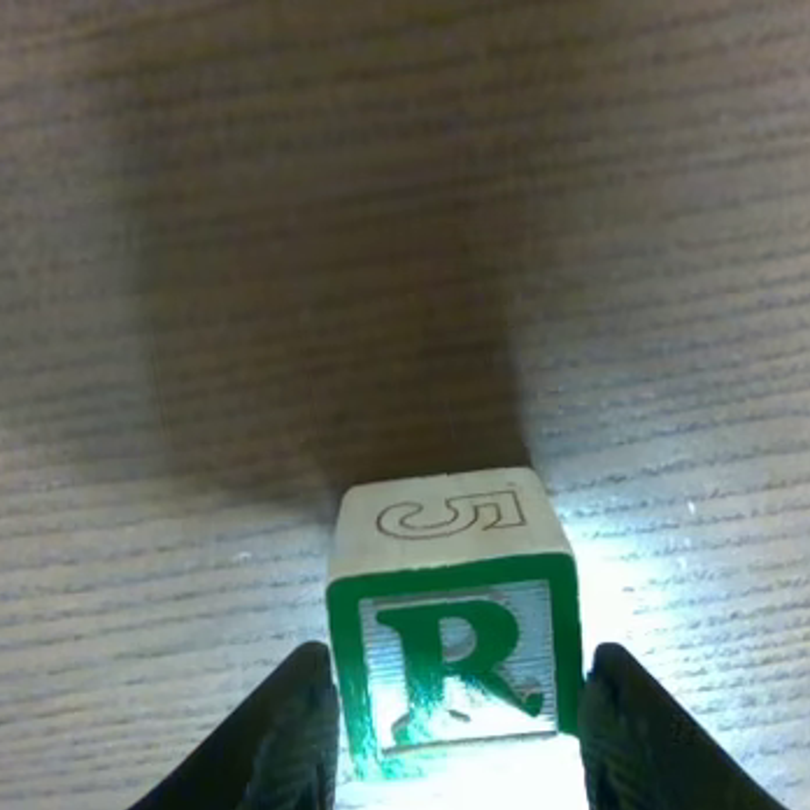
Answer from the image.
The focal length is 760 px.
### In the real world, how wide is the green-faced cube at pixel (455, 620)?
I'd estimate 2.9 cm.

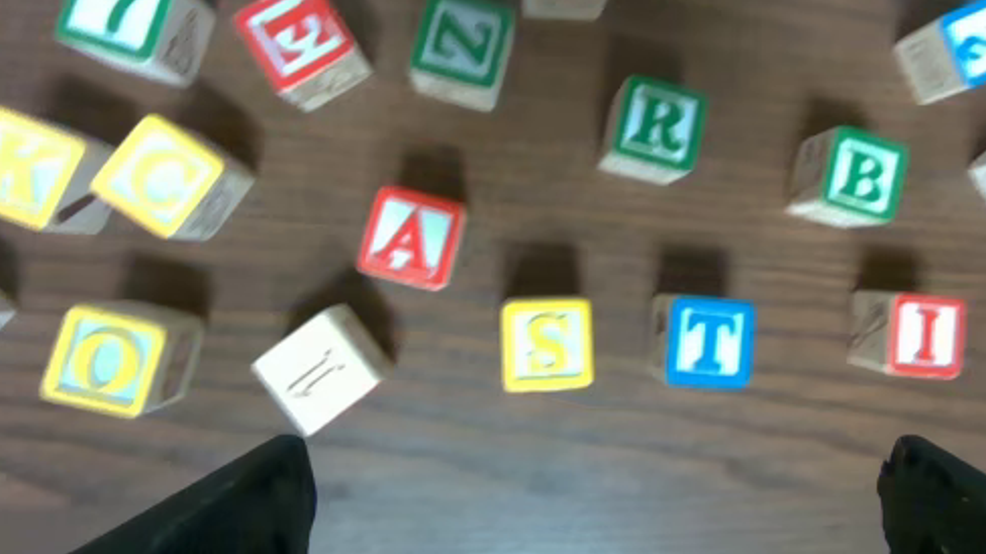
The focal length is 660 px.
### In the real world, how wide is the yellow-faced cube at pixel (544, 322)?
I'd estimate 3.0 cm.

